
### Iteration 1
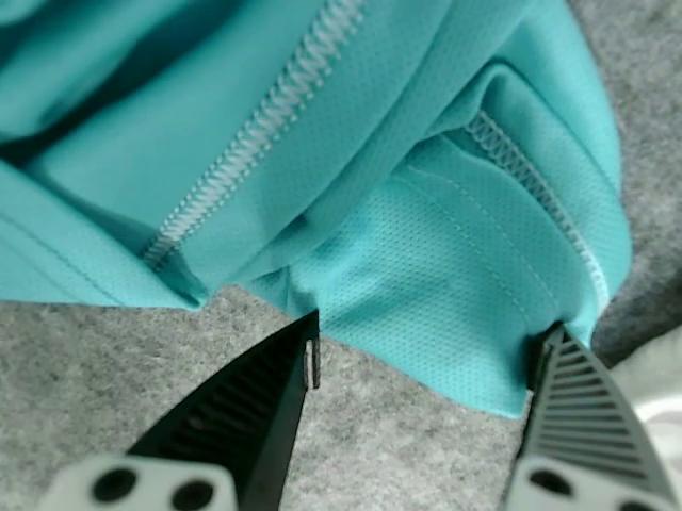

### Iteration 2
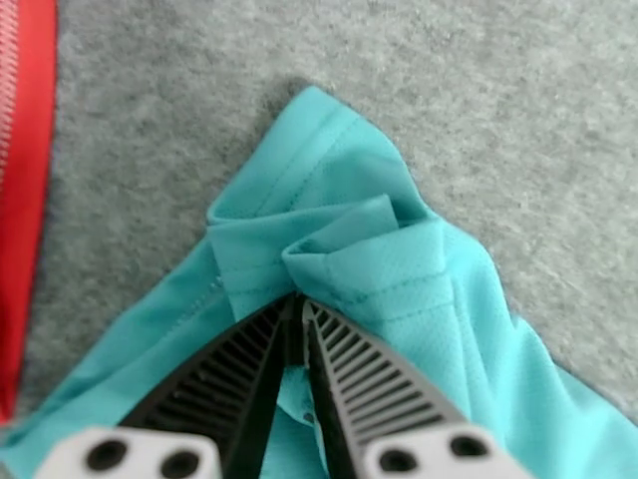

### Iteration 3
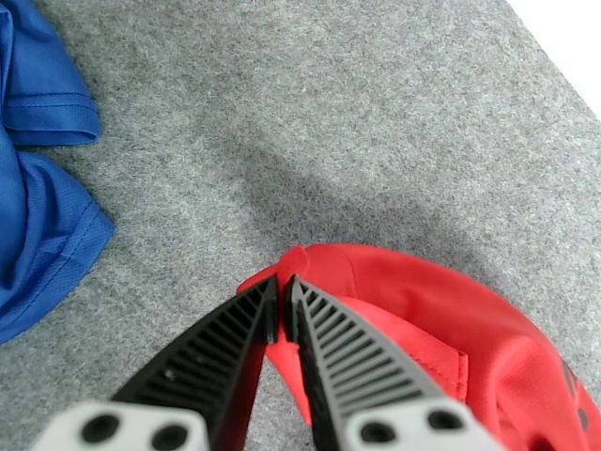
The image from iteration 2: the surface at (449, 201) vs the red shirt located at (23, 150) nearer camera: red shirt located at (23, 150)
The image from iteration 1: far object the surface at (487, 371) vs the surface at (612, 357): surface at (612, 357)
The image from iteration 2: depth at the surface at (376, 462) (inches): 2.8
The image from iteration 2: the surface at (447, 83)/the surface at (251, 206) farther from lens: surface at (447, 83)
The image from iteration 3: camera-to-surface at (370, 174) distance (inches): 9.6
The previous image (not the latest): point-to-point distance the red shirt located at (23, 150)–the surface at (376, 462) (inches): 4.8
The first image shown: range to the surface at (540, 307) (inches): 4.5
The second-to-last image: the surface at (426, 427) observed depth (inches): 3.1
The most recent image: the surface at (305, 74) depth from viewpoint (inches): 9.6
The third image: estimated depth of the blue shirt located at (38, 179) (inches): 7.6
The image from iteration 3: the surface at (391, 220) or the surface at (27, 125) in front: surface at (27, 125)
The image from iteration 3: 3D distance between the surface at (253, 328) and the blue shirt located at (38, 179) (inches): 5.6
